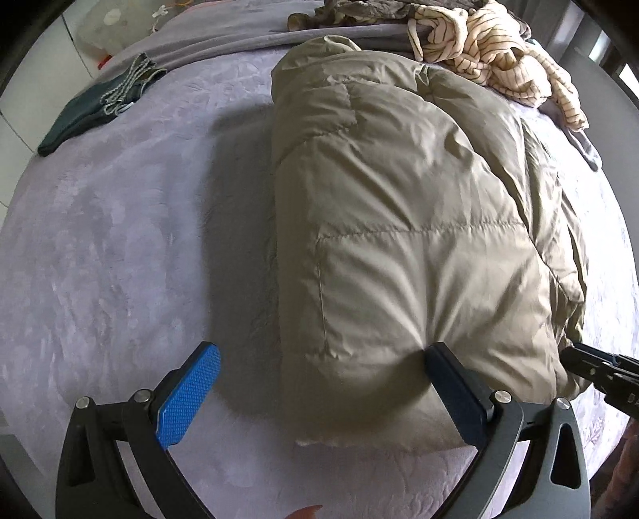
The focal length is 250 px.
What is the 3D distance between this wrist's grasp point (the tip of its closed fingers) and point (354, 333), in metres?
0.031

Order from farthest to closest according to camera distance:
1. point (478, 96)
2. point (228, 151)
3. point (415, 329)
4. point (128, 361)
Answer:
point (228, 151) > point (128, 361) > point (478, 96) > point (415, 329)

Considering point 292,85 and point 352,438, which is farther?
point 292,85

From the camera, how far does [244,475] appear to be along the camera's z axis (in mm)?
138

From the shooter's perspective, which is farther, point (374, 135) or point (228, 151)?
point (228, 151)

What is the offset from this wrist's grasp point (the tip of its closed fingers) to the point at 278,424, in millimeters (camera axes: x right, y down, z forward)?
(-32, 76, 23)

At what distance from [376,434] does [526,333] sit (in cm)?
9.3

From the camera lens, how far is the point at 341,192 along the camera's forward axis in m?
0.118

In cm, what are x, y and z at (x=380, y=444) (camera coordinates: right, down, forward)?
(2.9, 8.6, 9.9)

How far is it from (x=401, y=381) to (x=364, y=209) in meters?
0.082

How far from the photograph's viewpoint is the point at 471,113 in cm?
12.3

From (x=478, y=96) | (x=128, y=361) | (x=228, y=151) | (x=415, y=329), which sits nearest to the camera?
(x=415, y=329)

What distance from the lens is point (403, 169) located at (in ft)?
0.370

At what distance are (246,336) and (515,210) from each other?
0.197 meters

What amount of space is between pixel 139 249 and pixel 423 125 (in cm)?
25.2

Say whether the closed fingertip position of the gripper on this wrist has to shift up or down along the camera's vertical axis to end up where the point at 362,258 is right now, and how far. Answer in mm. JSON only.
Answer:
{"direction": "up", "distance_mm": 41}

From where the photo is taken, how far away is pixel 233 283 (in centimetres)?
18.3

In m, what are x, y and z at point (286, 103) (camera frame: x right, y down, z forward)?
(-0.028, -0.133, 0.159)

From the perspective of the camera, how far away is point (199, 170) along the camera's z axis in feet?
0.699

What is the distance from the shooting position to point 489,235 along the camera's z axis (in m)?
0.102

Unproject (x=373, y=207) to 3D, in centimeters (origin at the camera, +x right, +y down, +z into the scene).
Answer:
(2.4, -3.1, 11.3)

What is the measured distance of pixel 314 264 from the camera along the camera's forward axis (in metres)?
0.117

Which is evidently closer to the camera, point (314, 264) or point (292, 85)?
point (314, 264)

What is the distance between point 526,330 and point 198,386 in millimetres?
158

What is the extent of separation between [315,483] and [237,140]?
0.327 m

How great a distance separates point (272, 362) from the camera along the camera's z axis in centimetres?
16.8

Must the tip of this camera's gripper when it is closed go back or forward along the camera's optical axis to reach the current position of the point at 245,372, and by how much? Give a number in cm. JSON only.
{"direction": "forward", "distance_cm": 3.4}
